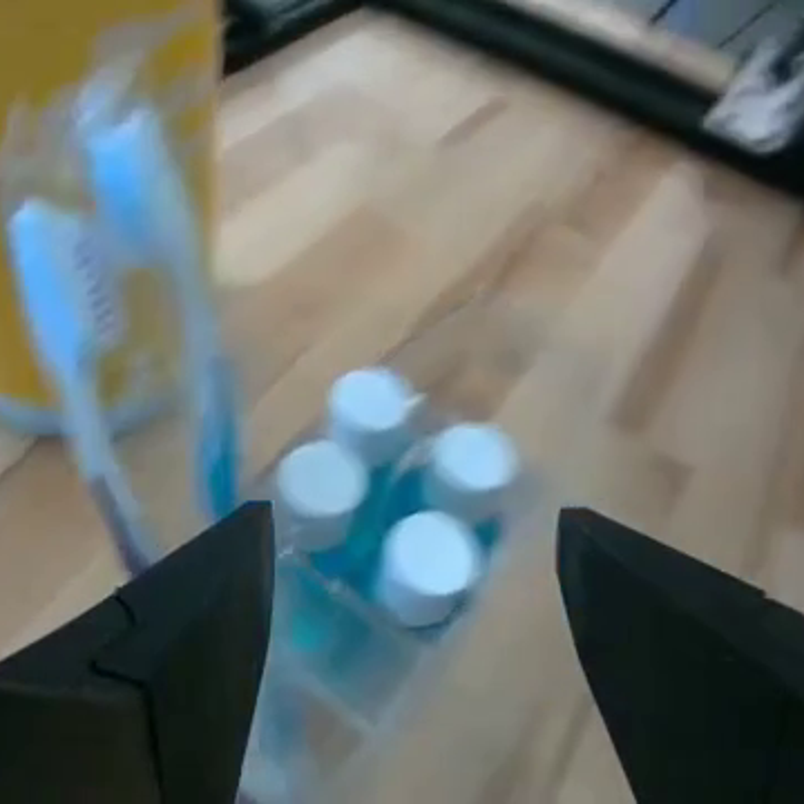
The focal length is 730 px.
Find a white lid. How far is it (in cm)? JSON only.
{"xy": [374, 398], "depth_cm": 20.2}
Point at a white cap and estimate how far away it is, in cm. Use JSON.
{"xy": [427, 579], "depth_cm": 17.1}
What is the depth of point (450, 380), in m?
0.34
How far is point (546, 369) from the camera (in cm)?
35.6
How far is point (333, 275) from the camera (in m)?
0.38
